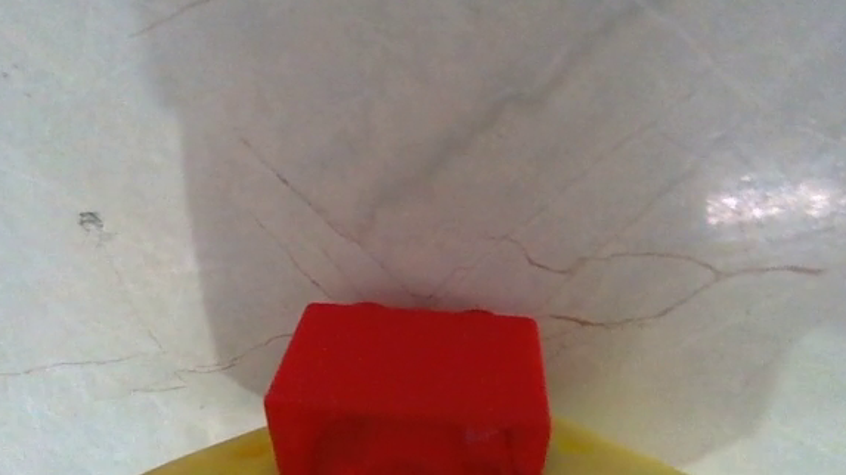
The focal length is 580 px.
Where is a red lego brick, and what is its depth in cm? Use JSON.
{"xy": [409, 413], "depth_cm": 6.2}
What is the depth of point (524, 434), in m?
0.06
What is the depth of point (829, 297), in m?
0.07
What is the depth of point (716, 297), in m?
0.07
